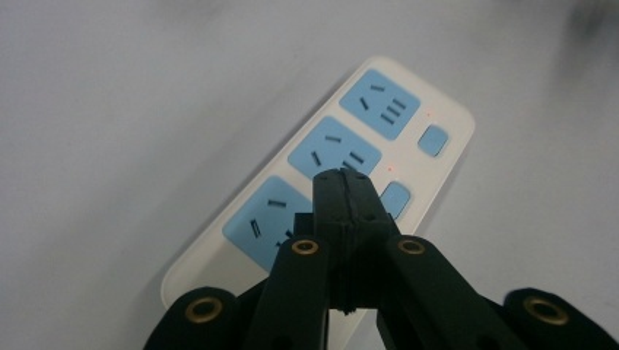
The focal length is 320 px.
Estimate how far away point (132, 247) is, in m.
0.15
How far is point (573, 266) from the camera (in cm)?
17.2
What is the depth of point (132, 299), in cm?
13.7
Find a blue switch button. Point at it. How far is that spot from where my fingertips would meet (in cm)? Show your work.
Where the fingertips would meet: at (338, 193), depth ~ 11.2 cm
Blue switch button: at (396, 194), depth ~ 14.3 cm
Forward = object depth - fingertip depth = 14.3 - 11.2 = 3.1 cm
Right of the fingertips ~ 2.9 cm
Down from the fingertips ~ 0.3 cm
Straight-line distance = sqrt(forward**2 + right**2 + down**2) = sqrt(3.1**2 + 2.9**2 + 0.3**2) = 4.3 cm
